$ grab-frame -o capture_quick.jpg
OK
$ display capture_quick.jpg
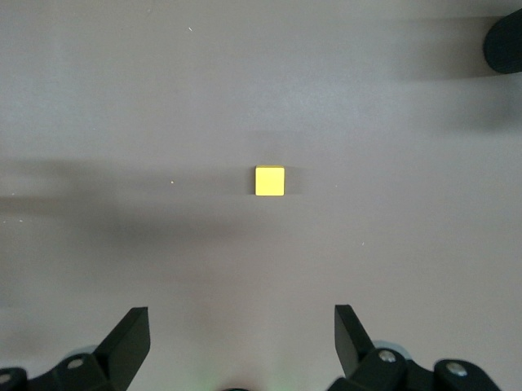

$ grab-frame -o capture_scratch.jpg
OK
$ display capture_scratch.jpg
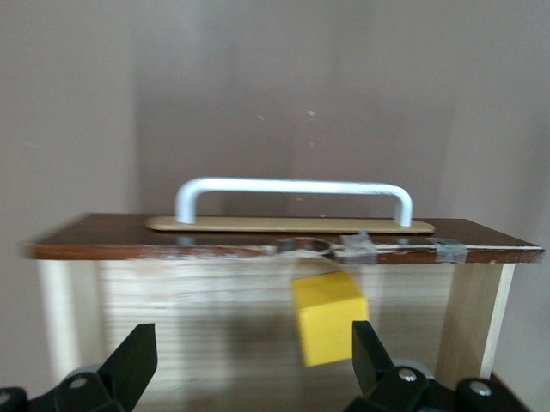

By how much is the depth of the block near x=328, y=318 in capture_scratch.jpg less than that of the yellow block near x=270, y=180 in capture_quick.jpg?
31.9 cm

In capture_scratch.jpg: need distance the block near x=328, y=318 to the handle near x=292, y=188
9.4 cm

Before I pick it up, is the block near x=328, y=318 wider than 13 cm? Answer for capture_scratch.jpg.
No

